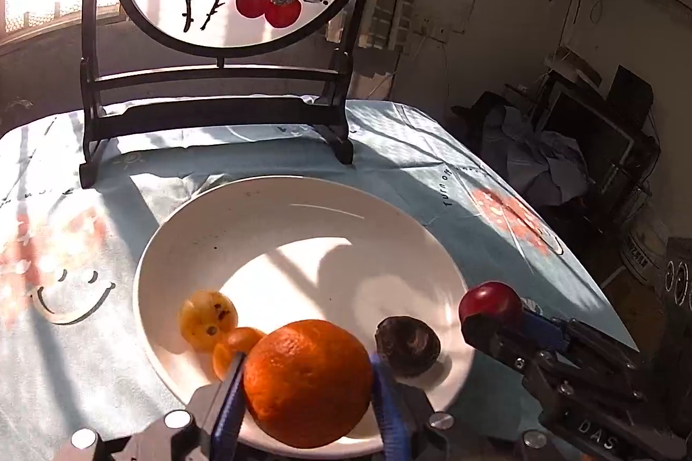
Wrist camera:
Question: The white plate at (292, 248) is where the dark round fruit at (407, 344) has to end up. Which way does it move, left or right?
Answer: left

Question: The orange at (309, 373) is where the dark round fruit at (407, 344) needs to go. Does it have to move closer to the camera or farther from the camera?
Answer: closer

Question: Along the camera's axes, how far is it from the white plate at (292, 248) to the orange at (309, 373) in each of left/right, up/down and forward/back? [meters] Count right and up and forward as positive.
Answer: (+0.015, -0.051, -0.196)

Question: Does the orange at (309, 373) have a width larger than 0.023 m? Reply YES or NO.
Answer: YES.

